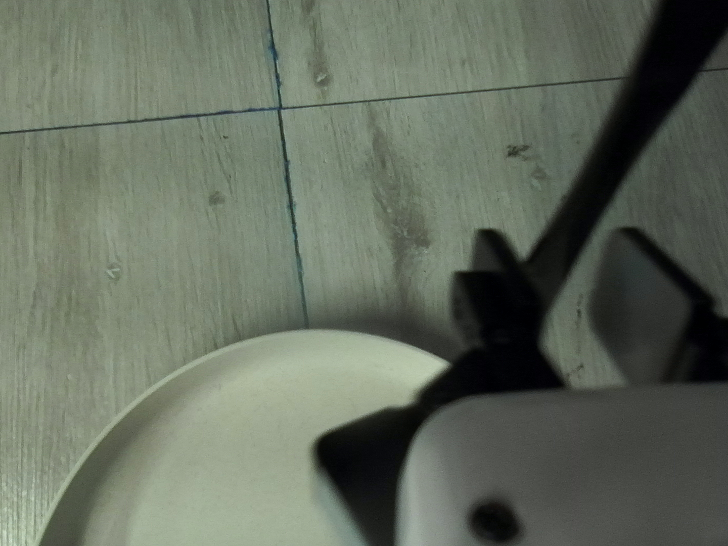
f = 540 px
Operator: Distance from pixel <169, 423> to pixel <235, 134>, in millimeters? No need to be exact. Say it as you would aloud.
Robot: One hundred fifty-eight millimetres
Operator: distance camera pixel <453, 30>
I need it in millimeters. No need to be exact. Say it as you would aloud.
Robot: Three hundred thirty-three millimetres
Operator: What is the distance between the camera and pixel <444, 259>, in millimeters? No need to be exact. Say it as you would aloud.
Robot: Three hundred millimetres
